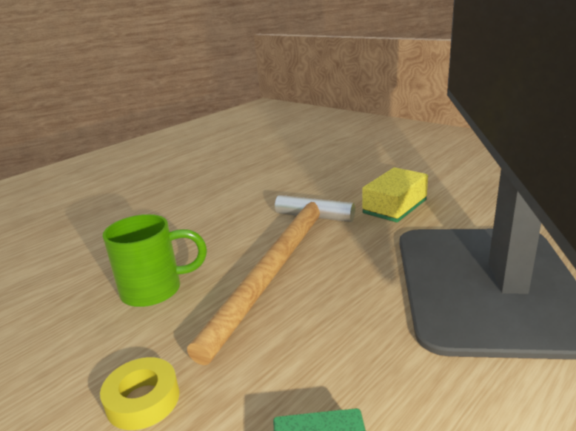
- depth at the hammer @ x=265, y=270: 532 mm
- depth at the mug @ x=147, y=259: 506 mm
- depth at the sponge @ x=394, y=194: 641 mm
